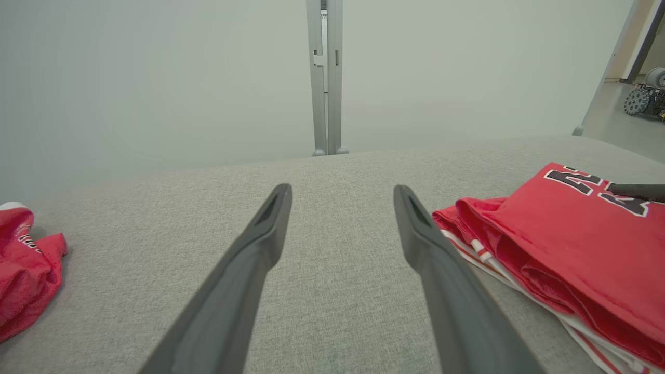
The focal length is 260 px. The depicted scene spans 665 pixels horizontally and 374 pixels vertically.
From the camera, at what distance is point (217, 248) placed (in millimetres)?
240

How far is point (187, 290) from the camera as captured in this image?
0.664ft

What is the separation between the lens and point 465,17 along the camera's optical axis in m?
0.649

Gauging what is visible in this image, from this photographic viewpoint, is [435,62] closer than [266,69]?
No

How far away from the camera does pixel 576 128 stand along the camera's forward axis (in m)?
0.923

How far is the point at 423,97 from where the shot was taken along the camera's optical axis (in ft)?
2.420

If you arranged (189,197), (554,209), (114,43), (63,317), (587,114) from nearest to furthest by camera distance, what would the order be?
(63,317), (554,209), (189,197), (114,43), (587,114)

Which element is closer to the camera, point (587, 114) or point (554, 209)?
point (554, 209)

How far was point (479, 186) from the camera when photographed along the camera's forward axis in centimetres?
32.4

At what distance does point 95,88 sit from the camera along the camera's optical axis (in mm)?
555

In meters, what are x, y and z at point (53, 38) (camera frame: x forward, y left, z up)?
(0.491, 0.584, 0.295)

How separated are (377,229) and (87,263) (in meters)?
0.278

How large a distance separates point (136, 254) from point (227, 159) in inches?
19.77

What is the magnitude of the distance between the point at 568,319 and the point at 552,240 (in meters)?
0.056

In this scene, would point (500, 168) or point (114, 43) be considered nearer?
point (500, 168)

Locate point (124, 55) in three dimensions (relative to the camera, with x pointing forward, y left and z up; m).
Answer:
(0.538, 0.456, 0.271)

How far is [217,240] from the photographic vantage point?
248mm

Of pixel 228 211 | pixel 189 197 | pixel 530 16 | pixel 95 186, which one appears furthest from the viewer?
pixel 530 16

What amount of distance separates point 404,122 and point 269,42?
43.3cm

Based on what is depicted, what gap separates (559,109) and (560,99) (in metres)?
0.039

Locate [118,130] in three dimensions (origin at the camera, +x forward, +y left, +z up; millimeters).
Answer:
(609, 529, 121)

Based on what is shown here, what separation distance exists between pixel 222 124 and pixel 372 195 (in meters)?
0.512

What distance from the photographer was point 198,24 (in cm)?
54.1
